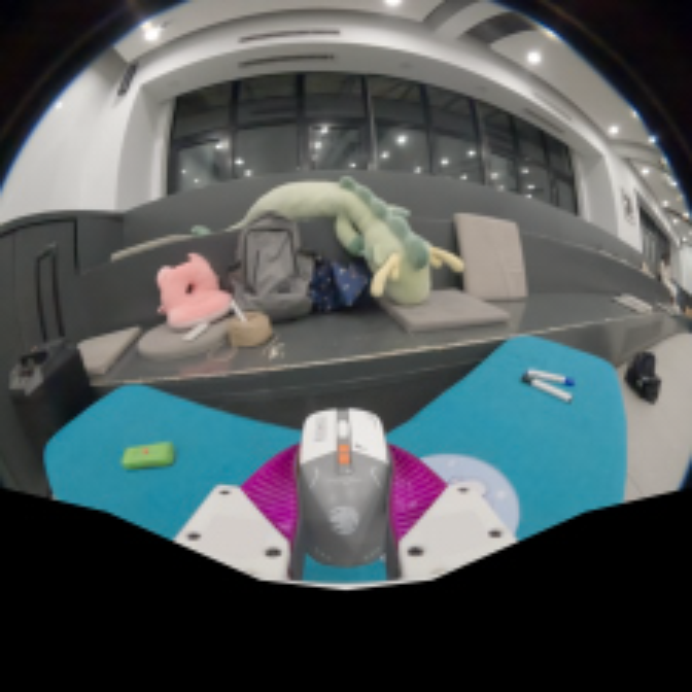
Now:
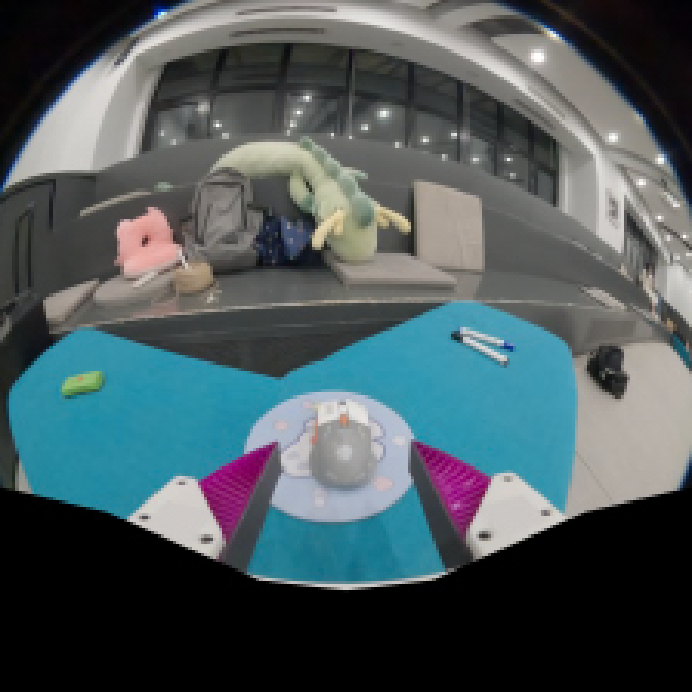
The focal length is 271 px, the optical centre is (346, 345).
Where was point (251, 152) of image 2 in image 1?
[292, 194]
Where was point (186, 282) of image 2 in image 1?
[244, 336]
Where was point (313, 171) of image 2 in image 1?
[359, 212]
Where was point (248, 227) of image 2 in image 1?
[300, 273]
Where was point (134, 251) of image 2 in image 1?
[179, 300]
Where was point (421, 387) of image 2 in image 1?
[508, 439]
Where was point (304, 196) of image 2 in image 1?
[352, 238]
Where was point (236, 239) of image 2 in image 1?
[289, 287]
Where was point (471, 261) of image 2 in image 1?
[515, 289]
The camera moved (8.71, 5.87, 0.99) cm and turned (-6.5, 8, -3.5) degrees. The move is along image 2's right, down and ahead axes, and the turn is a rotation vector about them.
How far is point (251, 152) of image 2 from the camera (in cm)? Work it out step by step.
Match in image 1: (292, 194)
Lens distortion: too large to triangulate
Depth ≈ 97.0 cm
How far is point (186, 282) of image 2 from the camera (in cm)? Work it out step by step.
Match in image 1: (244, 336)
Lens distortion: too large to triangulate
Depth ≈ 74.5 cm
